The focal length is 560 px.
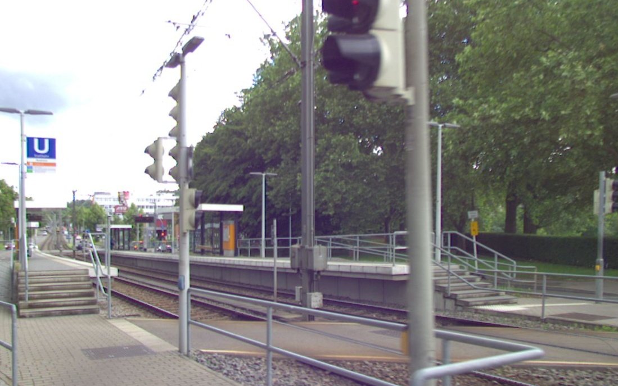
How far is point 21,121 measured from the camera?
13.6 metres

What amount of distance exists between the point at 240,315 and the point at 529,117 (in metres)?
13.4

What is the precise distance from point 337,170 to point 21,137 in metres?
27.8

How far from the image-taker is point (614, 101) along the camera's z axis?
68.0ft

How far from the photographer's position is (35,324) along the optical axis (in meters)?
10.2

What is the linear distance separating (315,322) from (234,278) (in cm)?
1611

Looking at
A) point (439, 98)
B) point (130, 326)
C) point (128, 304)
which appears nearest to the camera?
point (439, 98)

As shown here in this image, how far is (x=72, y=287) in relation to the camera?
12.7 meters

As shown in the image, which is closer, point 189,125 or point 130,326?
point 189,125

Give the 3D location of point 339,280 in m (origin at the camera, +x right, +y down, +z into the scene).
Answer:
(0.97, 2.77, 18.28)

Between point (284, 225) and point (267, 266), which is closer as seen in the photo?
point (267, 266)

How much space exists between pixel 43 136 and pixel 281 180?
100 ft

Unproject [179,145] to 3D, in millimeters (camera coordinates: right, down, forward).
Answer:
(-1836, -650, 7832)

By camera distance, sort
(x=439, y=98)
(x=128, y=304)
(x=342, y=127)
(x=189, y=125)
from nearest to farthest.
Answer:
1. (x=439, y=98)
2. (x=189, y=125)
3. (x=128, y=304)
4. (x=342, y=127)

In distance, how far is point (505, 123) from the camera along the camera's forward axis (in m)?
21.0

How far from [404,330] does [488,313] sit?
13.0ft

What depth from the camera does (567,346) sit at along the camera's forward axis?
321 inches

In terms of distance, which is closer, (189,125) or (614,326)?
(189,125)

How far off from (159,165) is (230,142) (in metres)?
48.0

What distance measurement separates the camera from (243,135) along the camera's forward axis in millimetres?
53011

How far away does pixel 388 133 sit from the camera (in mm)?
43330

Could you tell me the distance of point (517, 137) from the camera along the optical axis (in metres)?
22.3

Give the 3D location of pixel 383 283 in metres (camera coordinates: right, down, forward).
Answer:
(2.12, 2.56, 16.43)
